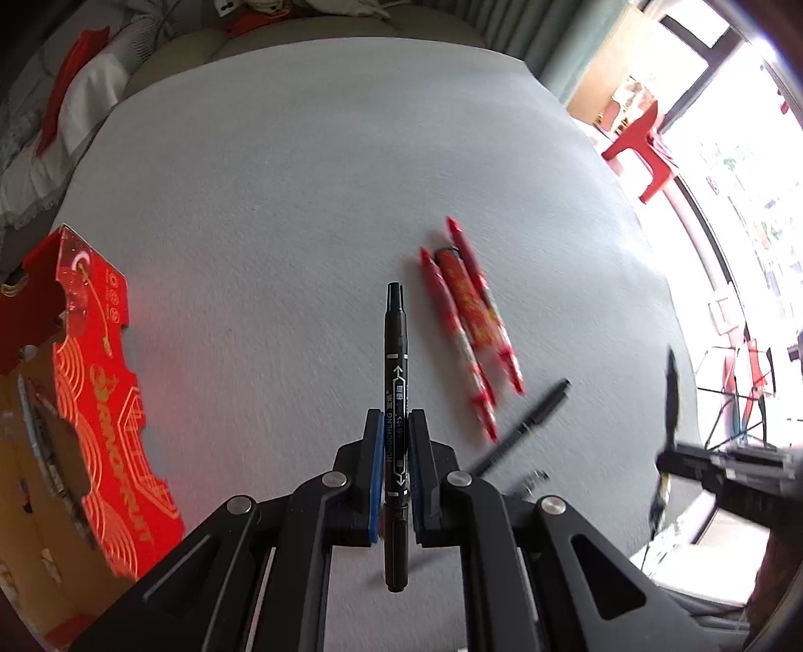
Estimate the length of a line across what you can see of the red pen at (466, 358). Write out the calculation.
True size ≈ 18.3 cm
Edges: (424, 248), (497, 440)
Size in the image = √((497 - 424)² + (440 - 248)²) = 205 px
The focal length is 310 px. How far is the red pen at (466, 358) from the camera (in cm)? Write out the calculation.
Depth = focal length × true size / size in the image = 310 × 18.3 / 205 = 27.7 cm
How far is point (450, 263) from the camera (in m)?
0.270
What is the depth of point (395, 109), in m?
0.310
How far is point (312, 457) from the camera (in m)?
0.229
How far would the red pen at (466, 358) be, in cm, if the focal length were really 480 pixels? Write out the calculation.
Depth = focal length × true size / size in the image = 480 × 18.3 / 205 = 42.8 cm
